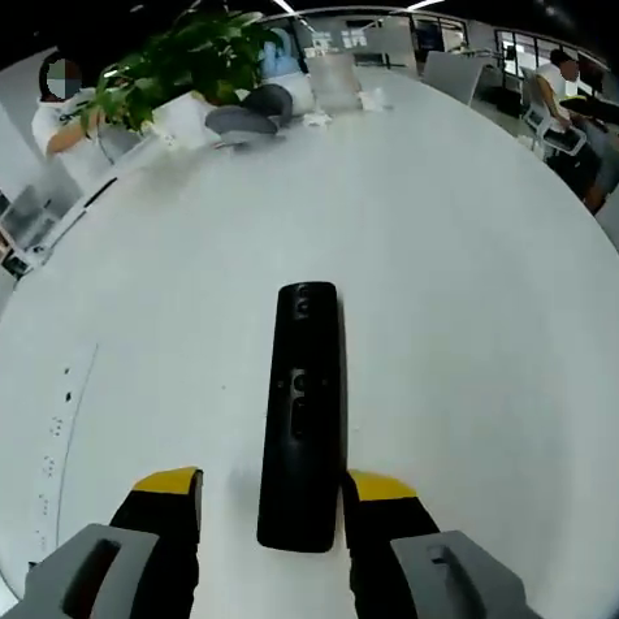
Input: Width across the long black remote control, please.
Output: approx. 37mm
